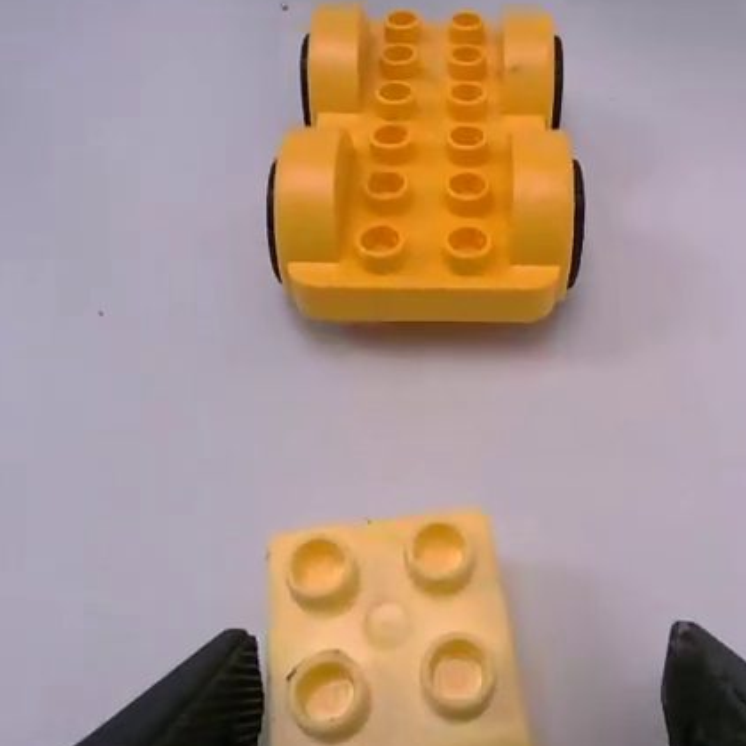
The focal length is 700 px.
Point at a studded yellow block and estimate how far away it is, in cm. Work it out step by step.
Pixel: (395, 713)
Edges: (267, 678), (515, 669)
Apparent size = sqrt((515 - 267)^2 + (678 - 669)^2) = 248 px
Physical size: about 3.2 cm
Distance from the camera = focal length * physical size / apparent size = 700 * 3.2 / 248 = 9.0 cm
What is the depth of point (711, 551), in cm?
12.1
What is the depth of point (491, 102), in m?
0.159
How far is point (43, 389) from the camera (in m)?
0.137
